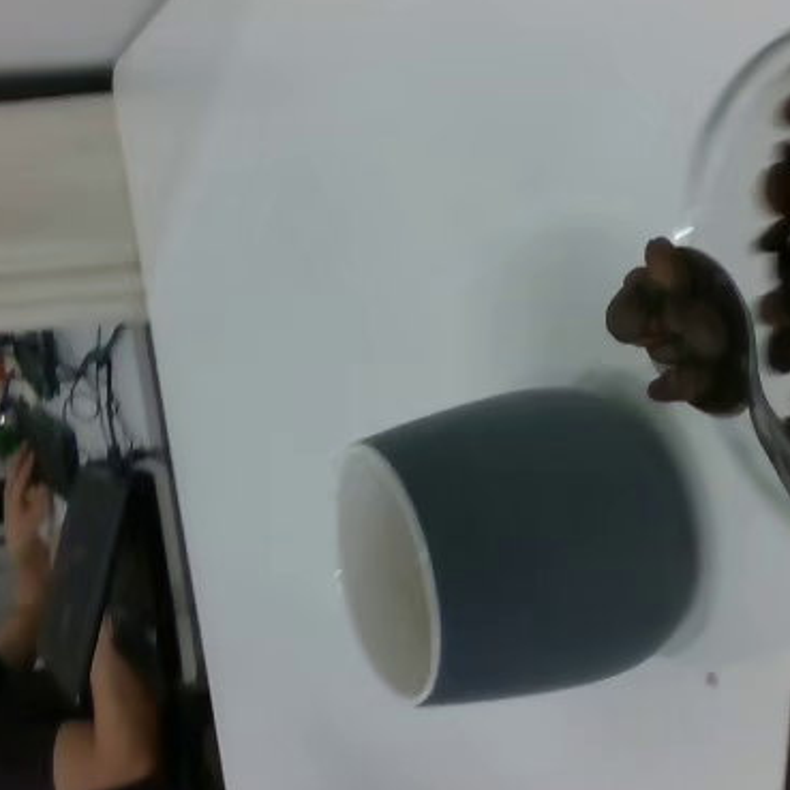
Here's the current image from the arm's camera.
Q: Give me the range from the camera to the grey cup. Answer in inches. Answer in JSON.
A: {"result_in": 13.9}
Q: is the grey cup thinner than 2 in across
Answer in JSON.
A: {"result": false}
